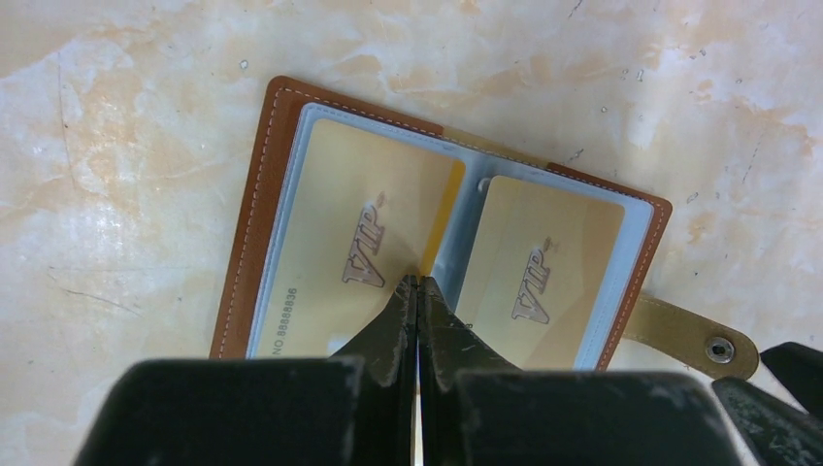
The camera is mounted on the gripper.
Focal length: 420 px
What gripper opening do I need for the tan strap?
2.0 cm
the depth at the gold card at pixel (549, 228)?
15.1 cm
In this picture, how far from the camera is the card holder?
14.8 cm
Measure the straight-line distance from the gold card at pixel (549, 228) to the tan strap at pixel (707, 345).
8.2 cm
